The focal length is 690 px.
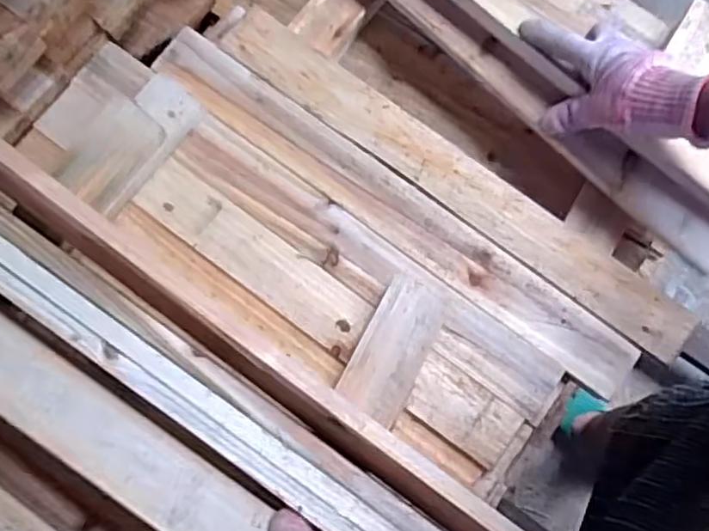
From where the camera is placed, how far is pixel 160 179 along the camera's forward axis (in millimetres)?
614

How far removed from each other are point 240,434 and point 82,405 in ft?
0.372

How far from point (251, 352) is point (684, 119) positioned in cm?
37.5

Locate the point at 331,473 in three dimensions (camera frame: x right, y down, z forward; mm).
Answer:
(-15, 143, 473)

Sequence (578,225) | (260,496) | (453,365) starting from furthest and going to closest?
(578,225)
(453,365)
(260,496)

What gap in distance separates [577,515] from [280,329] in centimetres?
85.2

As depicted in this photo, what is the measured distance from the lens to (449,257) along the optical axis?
1.917 ft

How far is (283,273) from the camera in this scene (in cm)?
59.1

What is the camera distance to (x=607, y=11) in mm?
688

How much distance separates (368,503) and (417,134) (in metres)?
0.315

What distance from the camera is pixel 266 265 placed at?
23.39 inches

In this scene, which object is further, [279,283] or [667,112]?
[279,283]

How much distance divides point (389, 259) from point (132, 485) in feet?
0.854

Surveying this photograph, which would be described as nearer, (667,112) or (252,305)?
(667,112)

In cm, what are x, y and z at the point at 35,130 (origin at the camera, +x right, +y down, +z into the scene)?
(-27.5, -11.7, 62.4)

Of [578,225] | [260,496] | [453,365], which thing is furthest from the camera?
[578,225]

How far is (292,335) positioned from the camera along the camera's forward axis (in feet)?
1.904

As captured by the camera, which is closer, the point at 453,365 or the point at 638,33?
the point at 453,365

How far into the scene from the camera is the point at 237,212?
606mm

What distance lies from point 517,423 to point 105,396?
0.315 meters

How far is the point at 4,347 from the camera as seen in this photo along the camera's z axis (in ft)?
1.673

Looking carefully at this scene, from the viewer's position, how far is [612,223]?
2.062 feet

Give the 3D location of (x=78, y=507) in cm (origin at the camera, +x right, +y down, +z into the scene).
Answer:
(-21.3, 18.9, 55.6)
